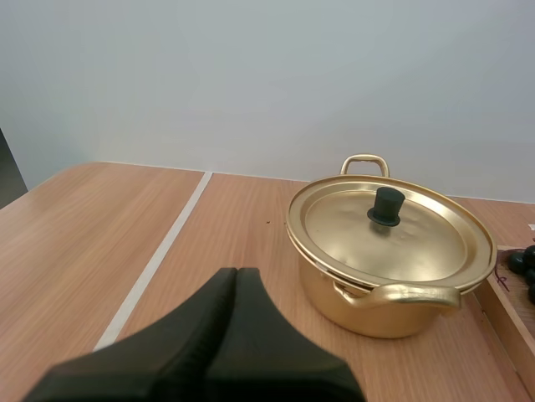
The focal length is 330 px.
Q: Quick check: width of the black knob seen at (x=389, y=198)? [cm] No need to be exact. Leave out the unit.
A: 2
